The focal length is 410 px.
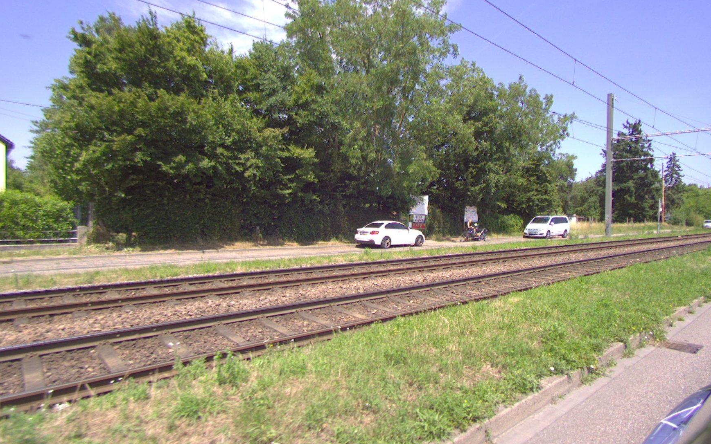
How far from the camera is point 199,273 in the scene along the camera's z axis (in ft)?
33.3

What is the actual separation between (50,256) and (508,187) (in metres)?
30.4

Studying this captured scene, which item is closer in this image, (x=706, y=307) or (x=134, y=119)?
(x=706, y=307)

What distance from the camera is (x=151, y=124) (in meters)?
14.9

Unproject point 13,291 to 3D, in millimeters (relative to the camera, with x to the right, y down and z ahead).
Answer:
(-6135, 1199, 7186)

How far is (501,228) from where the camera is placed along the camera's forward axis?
116 ft

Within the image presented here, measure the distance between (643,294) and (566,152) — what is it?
37245 millimetres

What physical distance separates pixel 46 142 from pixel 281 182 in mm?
9907

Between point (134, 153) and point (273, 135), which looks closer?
point (134, 153)

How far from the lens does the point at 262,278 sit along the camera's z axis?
1003cm

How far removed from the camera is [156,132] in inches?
604

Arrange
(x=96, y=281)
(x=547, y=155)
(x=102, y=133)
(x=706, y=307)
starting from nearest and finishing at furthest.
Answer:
(x=706, y=307) < (x=96, y=281) < (x=102, y=133) < (x=547, y=155)

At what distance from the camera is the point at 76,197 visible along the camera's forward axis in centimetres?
1708

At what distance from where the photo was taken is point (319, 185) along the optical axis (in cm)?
2316

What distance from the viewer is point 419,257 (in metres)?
14.4

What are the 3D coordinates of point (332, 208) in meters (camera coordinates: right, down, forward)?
(-1.30, -0.73, 23.63)

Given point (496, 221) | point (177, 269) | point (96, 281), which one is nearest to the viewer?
point (96, 281)

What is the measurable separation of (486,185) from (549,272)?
19943mm

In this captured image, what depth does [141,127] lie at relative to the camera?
49.9ft

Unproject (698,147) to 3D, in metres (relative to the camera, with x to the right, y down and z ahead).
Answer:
(20.02, -4.19, 24.06)

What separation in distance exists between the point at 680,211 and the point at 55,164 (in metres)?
97.5

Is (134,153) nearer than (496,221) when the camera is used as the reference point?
Yes

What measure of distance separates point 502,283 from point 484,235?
2017cm
